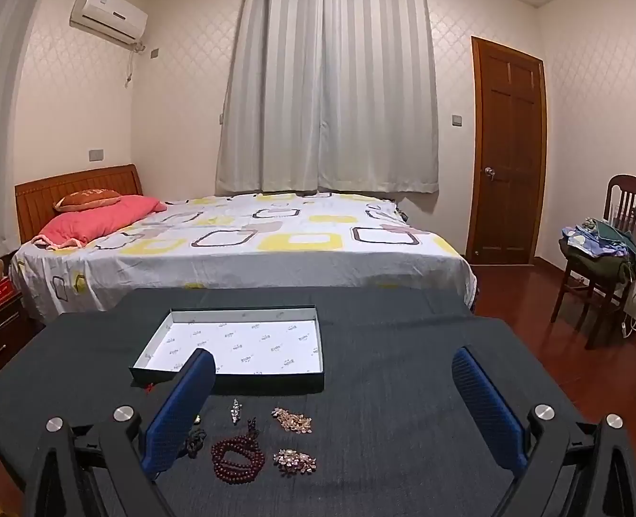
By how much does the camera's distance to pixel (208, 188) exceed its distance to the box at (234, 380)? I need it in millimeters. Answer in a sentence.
The depth gap between the box at (234, 380) and the farther pixel (208, 188) is 1820 mm.
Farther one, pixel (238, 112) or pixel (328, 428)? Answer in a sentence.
Between pixel (238, 112) and pixel (328, 428), the object deeper in the scene is pixel (238, 112).
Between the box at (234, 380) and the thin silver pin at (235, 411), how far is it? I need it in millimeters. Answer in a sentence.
The thin silver pin at (235, 411) and the box at (234, 380) sit about 49 mm from each other.
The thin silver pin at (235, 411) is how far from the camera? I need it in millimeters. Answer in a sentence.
Looking through the camera, the thin silver pin at (235, 411) is about 361 mm away.
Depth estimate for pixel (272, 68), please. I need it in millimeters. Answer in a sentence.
The depth at pixel (272, 68) is 1814 mm.
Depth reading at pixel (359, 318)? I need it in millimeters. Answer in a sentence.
Pixel (359, 318) appears at a camera distance of 623 mm.
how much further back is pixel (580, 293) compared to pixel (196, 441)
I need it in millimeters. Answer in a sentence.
With pixel (196, 441) set to zero depth, pixel (580, 293) sits at 866 mm.
